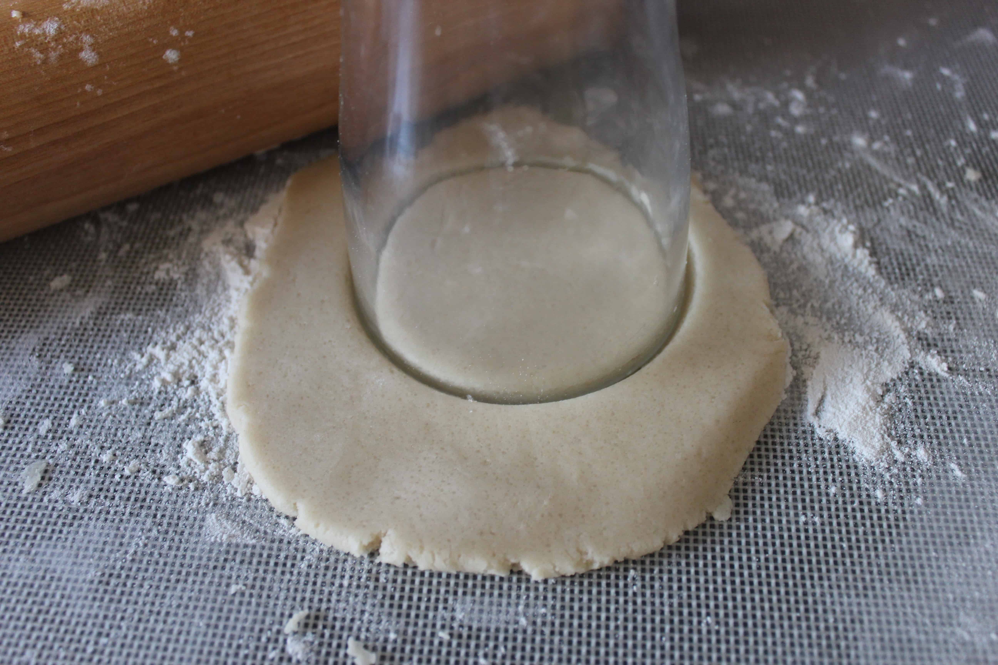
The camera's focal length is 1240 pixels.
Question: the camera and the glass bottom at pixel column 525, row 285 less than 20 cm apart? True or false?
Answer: False

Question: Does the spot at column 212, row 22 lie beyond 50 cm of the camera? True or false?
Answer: False

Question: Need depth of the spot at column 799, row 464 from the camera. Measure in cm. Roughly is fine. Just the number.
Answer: 30

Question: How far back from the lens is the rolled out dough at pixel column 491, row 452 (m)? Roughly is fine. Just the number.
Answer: 0.29

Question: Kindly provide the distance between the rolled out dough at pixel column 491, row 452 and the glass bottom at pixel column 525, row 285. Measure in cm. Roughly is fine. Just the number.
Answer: 5

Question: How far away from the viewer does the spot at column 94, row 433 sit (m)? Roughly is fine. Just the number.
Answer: 0.30

